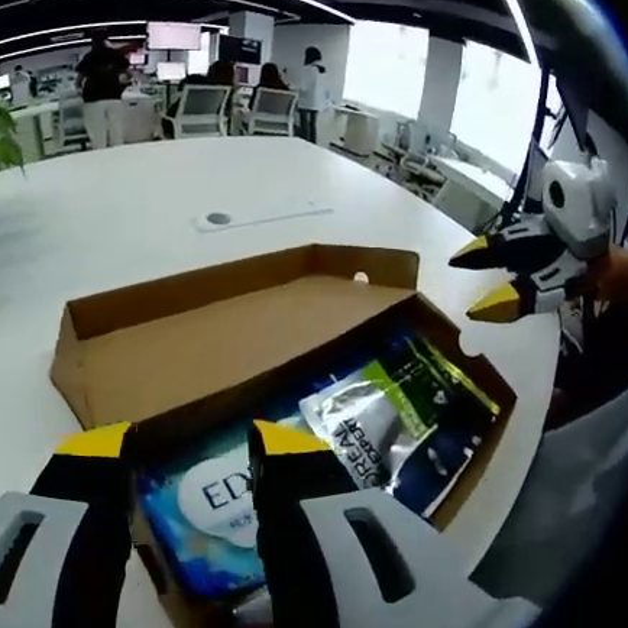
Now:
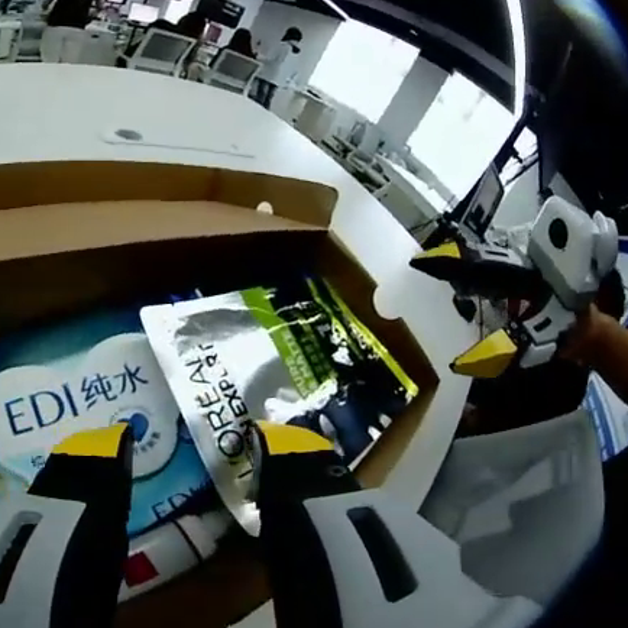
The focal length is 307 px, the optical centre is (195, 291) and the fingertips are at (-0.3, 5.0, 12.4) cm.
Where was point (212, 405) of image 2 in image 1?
[357, 459]
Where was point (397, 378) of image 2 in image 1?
[483, 404]
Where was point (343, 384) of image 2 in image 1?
[442, 420]
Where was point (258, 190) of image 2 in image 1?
[352, 261]
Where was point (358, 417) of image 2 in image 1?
[456, 443]
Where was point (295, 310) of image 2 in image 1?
[404, 371]
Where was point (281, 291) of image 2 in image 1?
[391, 359]
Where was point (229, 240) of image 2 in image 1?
[348, 332]
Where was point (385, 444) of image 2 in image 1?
[477, 459]
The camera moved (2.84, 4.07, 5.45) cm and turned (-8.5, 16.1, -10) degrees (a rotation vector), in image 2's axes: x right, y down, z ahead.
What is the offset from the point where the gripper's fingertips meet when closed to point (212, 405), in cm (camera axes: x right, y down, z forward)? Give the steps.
Match in image 1: (357, 459)
Lens distortion: too large to triangulate
Depth ~ 12.8 cm
Right of the camera ~ 0.8 cm
Down from the camera ~ 5.0 cm
Offset = (right, down, depth) - fingertips = (0.8, 5.0, 12.8) - (-0.3, 5.0, 12.4) = (1.1, 0.0, 0.4) cm
Would the fingertips close on that exact spot? yes
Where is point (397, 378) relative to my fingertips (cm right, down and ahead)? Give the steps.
Match in image 1: (483, 404)
Lens distortion: too large to triangulate
Depth ~ 16.9 cm
Right of the camera ~ 13.7 cm
Down from the camera ~ 5.9 cm
Offset = (right, down, depth) - fingertips = (13.7, 5.9, 16.9) - (-0.3, 5.0, 12.4) = (14.0, 0.9, 4.5) cm
Would the fingertips close on that exact spot? no
